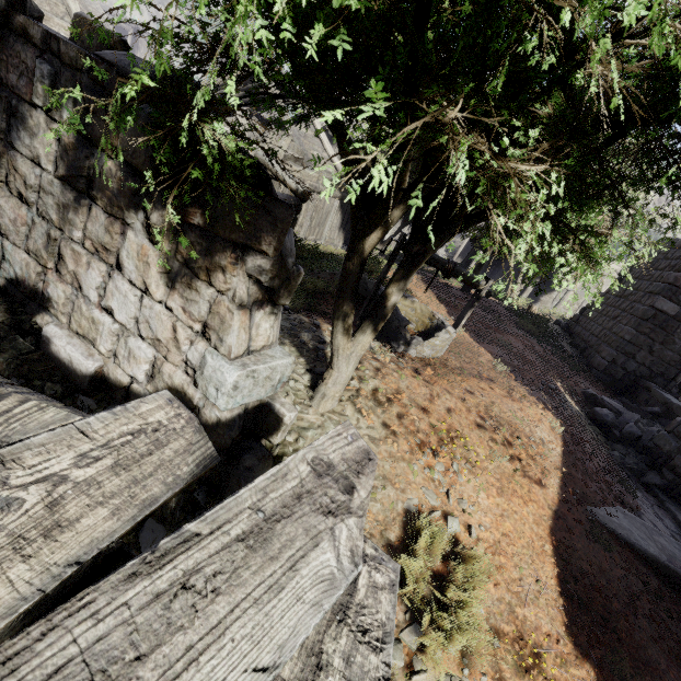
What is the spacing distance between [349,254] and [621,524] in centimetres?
571

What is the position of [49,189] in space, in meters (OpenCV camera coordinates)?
(-2.51, -1.30, 3.05)

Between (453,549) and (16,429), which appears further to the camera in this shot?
(453,549)

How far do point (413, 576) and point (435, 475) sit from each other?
1.37 meters

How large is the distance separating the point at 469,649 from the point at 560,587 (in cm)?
159

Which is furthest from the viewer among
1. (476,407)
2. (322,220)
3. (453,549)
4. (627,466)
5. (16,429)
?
(322,220)

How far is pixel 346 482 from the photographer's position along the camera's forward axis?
1.44 metres

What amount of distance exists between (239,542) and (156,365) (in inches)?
94.8

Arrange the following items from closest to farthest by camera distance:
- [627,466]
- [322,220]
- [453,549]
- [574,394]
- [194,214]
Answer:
[194,214], [453,549], [627,466], [574,394], [322,220]

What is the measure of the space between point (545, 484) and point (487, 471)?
3.38ft

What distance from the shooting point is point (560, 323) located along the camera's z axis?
57.8 feet

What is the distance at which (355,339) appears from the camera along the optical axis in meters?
4.13

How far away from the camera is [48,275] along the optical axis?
329 cm

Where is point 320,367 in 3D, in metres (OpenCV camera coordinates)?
(-0.30, 0.39, 5.12)

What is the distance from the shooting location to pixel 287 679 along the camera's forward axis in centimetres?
99

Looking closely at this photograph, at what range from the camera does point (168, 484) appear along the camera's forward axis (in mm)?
1394

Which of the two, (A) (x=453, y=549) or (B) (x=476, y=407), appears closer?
(A) (x=453, y=549)

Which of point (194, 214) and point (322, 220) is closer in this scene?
point (194, 214)

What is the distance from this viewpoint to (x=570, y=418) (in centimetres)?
722

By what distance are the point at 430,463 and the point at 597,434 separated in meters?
6.27

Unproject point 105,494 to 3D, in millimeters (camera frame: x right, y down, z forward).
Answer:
(-804, 527, 1201)

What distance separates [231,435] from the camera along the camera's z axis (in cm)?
305

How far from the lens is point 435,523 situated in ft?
11.8
